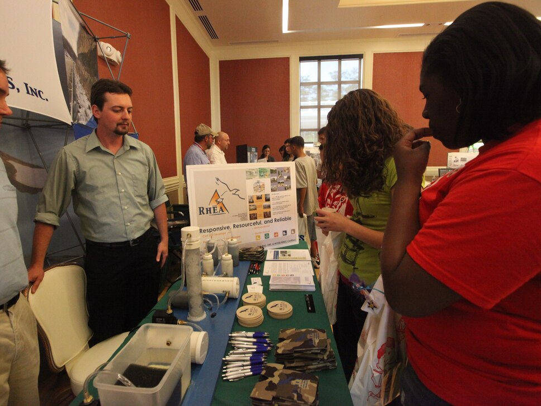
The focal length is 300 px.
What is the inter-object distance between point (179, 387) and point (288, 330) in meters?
0.40

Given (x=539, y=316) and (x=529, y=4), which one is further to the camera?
(x=529, y=4)

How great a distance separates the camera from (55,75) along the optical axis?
147cm

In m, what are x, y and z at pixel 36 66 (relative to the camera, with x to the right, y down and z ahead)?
(-1.10, -0.64, 1.36)

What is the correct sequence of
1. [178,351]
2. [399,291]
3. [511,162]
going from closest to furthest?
[511,162]
[399,291]
[178,351]

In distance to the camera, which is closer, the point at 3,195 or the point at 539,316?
the point at 539,316

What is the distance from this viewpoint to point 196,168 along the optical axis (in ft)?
5.74

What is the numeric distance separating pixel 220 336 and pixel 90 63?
212 cm

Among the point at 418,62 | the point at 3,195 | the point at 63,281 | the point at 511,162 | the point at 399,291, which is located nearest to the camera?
the point at 511,162

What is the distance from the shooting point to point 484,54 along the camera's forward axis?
51cm

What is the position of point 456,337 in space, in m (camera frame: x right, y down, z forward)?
(0.37, 0.27, 0.60)

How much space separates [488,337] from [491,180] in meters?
0.30

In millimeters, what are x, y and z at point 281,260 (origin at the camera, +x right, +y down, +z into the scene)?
(64, 338, 1778)

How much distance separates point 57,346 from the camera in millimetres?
1315

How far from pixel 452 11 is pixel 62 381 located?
23.3 feet

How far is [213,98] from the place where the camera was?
6.87 m

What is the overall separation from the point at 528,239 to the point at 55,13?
2275 mm

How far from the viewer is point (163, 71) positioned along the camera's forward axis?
4.03 metres

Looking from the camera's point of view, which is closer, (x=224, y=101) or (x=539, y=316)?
(x=539, y=316)

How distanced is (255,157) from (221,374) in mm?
4989

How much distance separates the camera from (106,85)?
1.78m

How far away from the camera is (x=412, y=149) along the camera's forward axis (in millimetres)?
696

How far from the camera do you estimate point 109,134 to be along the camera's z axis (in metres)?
1.80
